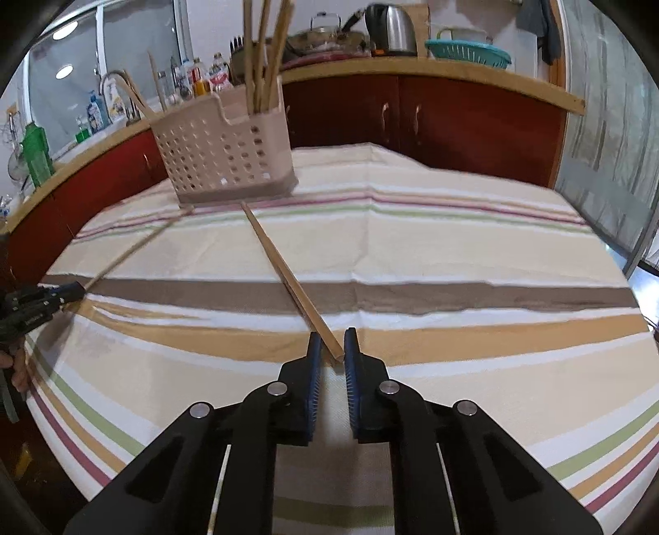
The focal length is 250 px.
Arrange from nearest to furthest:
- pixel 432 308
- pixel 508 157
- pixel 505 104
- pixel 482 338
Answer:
pixel 482 338
pixel 432 308
pixel 505 104
pixel 508 157

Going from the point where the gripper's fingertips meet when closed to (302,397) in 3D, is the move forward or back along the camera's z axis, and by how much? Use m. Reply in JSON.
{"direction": "back", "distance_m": 0.050}

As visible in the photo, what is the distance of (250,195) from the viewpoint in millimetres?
284

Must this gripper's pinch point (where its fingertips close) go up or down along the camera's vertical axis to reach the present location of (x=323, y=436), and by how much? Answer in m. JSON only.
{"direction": "down", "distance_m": 0.041}

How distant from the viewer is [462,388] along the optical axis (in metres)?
0.113

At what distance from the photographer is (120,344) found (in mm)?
153

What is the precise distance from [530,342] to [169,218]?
422 millimetres

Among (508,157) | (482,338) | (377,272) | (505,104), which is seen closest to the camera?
(482,338)

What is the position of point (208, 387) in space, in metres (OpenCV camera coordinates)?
(-0.074, 0.066, 0.129)

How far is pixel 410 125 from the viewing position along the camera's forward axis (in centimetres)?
49.5

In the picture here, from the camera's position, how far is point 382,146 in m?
0.576

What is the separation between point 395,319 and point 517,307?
0.309ft

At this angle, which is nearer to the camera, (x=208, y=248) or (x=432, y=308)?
(x=432, y=308)

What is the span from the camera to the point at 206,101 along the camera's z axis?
195mm

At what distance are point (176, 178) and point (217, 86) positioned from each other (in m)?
1.026

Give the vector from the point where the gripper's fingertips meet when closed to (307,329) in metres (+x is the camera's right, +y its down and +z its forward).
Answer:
(-0.016, -0.004, 0.025)

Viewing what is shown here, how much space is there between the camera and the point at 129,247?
26.4cm

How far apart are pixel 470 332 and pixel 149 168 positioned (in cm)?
97.0

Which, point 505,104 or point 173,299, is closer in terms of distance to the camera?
point 173,299

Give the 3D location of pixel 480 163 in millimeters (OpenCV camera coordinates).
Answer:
(329, -252, 449)

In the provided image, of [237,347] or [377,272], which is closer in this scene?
[237,347]

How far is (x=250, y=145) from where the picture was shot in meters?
0.237

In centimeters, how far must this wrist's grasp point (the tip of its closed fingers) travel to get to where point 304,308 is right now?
3.8

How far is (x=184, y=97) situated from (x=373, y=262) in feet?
4.663

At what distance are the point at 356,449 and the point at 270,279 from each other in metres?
0.133

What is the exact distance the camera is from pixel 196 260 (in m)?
0.219

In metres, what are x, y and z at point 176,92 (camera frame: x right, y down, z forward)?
(-0.808, -0.969, 0.864)
